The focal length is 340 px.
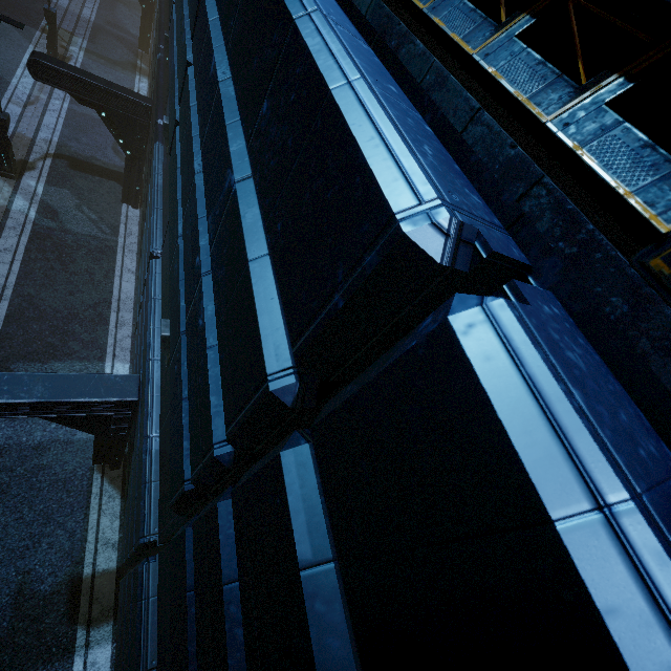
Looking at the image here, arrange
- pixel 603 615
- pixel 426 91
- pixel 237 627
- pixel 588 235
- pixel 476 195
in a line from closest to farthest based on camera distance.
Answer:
pixel 603 615 < pixel 588 235 < pixel 476 195 < pixel 426 91 < pixel 237 627

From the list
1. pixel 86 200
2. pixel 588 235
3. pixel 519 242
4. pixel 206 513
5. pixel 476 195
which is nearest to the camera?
pixel 588 235

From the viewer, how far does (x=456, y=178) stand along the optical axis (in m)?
1.15

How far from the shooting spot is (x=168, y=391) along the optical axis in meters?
5.23

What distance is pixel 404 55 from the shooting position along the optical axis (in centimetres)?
160

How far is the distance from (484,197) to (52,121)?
76.5 feet

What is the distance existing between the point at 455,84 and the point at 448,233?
0.87 meters

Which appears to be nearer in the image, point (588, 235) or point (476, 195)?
point (588, 235)

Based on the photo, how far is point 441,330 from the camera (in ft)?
2.48

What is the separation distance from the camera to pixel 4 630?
24.3 ft

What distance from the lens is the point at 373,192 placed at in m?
1.01

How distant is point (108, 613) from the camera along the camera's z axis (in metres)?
8.34

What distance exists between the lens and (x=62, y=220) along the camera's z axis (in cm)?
1373

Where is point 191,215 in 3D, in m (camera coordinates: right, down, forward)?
(-1.56, -1.30, 3.62)

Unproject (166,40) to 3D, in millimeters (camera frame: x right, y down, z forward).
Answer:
(-5516, -9615, 10930)

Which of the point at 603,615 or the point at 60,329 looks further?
the point at 60,329

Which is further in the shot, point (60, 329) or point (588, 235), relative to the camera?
point (60, 329)

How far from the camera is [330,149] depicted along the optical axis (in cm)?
124

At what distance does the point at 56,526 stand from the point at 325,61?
1196 cm

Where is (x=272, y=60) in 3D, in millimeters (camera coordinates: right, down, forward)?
(-354, -1537, 1874)

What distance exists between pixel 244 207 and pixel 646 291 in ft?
6.61

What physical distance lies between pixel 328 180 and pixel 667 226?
971 millimetres

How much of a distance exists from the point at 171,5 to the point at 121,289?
9250 mm
